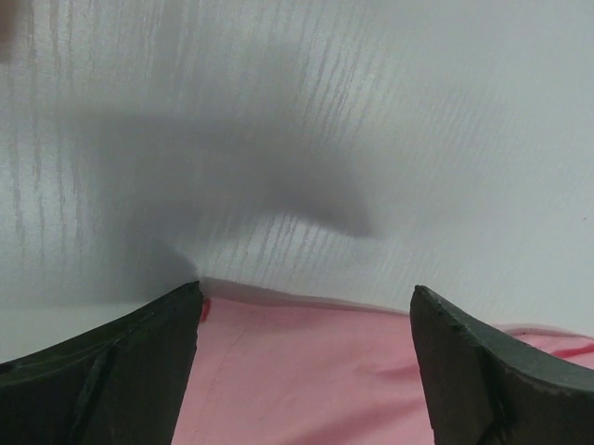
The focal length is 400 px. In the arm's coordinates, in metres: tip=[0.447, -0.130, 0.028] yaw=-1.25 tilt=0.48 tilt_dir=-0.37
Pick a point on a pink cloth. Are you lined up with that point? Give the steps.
Pink cloth: at (305, 373)
Spot straight below the gripper: (297, 272)
Offset right in the picture ≈ 0.003 m
Offset up in the picture ≈ -0.060 m
Picture right, in the arm's axes = (cos(yaw), sin(yaw)) = (cos(-1.25), sin(-1.25)) = (0.315, -0.949)
Picture up, in the arm's axes = (-sin(yaw), cos(yaw)) = (0.949, 0.315)
Move = offset right × picture right + offset up × picture up = 0.003 × (0.315, -0.949) + (-0.060) × (0.949, 0.315) = (-0.056, -0.022) m
New position = tip + move = (0.447, -0.130) + (-0.056, -0.022) = (0.391, -0.152) m
Length of the move = √((-0.056)² + (-0.022)²) = 0.060 m
Lined up (within 0.02 m)? 0.060 ≥ 0.02, so no
